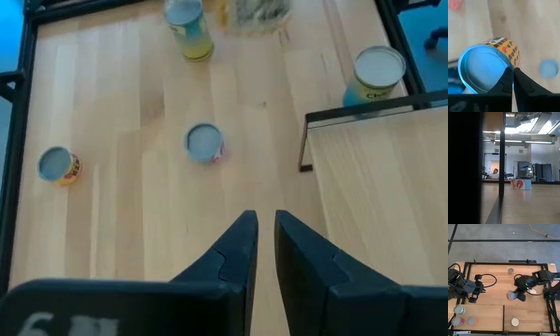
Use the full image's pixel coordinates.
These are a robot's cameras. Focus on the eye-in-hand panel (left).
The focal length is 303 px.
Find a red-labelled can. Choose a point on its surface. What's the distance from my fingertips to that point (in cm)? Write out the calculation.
Where the fingertips would meet: at (263, 223), depth ~ 11.0 cm
Red-labelled can: at (204, 143), depth ~ 50.6 cm
Ahead = object depth - fingertip depth = 50.6 - 11.0 = 39.6 cm
Right of the fingertips ~ -6.4 cm
Down from the fingertips ~ -6.5 cm
Straight-line distance = sqrt(ahead**2 + right**2 + down**2) = sqrt(39.6**2 + (-6.4)**2 + (-6.5)**2) = 40.6 cm
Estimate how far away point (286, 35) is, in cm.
58.3
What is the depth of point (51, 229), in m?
0.525
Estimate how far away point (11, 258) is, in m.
0.518
